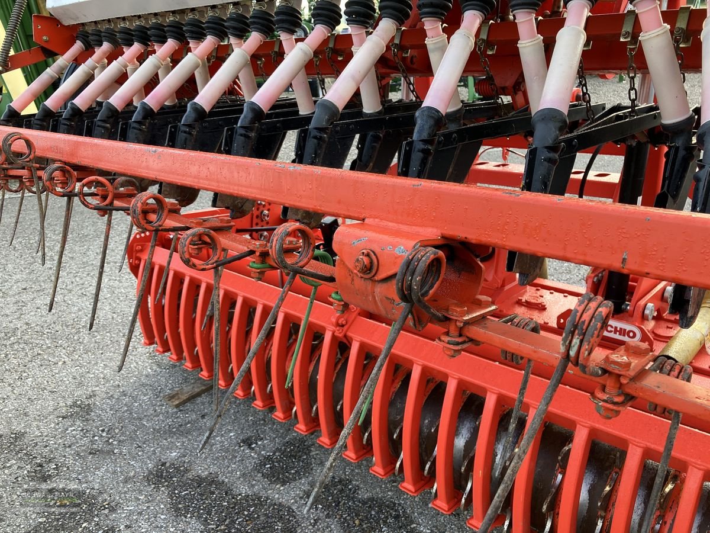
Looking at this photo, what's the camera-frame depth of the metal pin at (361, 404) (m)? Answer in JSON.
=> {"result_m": 1.18}
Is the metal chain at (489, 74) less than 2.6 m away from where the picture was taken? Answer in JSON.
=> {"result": true}
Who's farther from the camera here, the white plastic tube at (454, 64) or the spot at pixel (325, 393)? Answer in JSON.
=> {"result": "spot at pixel (325, 393)"}
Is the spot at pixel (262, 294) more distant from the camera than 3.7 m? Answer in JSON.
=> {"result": false}
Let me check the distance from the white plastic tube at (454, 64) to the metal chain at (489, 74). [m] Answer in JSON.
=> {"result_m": 0.37}
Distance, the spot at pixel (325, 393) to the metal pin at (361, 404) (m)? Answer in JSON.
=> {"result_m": 0.62}
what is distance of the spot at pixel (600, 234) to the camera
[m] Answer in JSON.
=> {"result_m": 1.04}
